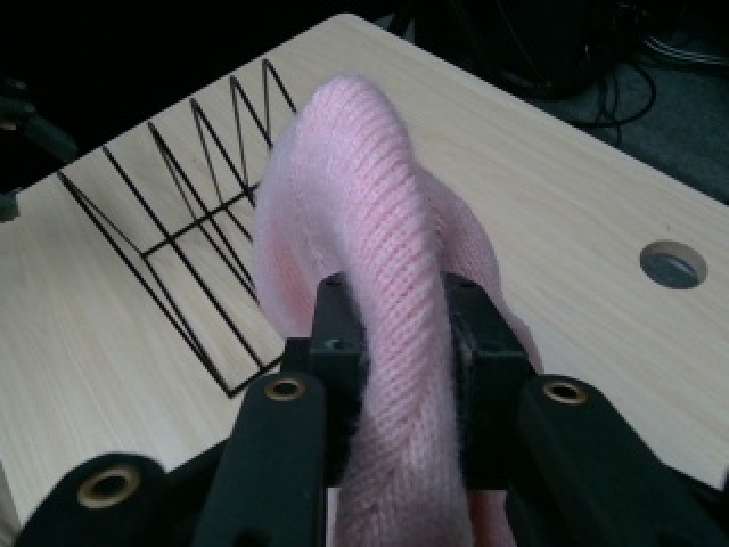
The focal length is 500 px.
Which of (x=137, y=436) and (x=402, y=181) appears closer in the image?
(x=402, y=181)

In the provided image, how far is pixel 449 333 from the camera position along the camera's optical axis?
0.081 m

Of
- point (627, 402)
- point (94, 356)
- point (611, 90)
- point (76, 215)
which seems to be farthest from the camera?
point (611, 90)

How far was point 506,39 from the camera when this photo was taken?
1.560 metres

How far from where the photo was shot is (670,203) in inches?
17.79

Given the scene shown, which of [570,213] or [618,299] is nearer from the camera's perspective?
[618,299]

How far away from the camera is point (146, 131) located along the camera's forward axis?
0.599 m

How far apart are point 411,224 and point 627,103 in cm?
178.6

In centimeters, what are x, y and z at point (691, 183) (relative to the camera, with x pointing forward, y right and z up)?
(137.5, 88.9, 24.6)

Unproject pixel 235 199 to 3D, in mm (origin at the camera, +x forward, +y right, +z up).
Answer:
(513, -135, 77)

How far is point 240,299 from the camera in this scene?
44.2cm

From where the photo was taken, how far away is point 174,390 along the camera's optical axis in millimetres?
399

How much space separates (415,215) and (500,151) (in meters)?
0.465

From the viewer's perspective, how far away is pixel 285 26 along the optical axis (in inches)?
55.53

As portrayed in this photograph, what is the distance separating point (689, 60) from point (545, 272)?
1.625 m

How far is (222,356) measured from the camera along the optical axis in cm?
41.1

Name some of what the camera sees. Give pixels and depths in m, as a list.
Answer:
- pink hat [377,283]: 0.080 m

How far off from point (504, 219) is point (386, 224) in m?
0.402
